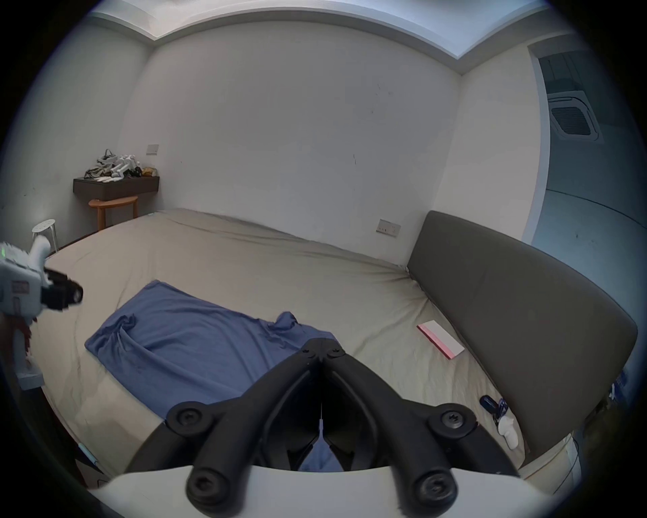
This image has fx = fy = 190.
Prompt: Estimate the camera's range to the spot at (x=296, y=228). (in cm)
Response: around 137.8 cm

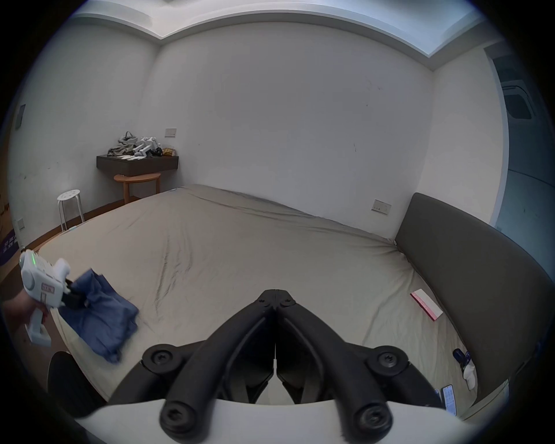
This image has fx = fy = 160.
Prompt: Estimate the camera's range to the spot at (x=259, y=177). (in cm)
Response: around 136.6 cm

